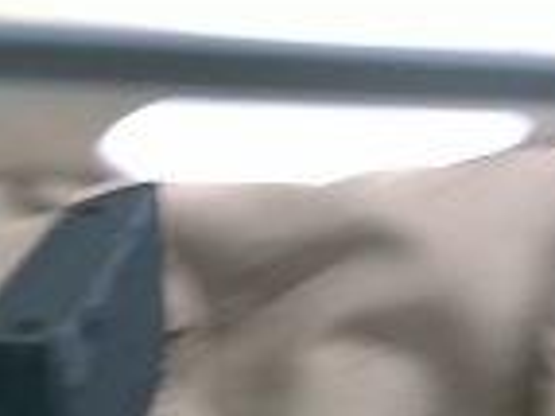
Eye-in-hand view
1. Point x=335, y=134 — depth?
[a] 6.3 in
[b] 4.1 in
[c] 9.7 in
[a] 6.3 in
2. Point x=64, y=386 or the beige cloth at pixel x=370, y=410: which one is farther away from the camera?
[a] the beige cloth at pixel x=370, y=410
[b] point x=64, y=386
[a] the beige cloth at pixel x=370, y=410
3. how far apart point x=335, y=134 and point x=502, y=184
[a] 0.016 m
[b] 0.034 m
[b] 0.034 m
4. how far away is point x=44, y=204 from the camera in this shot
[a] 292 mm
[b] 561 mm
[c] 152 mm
[c] 152 mm
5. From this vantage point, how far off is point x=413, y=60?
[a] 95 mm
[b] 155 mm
[b] 155 mm
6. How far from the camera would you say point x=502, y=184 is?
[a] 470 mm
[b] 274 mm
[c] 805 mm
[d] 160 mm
[d] 160 mm
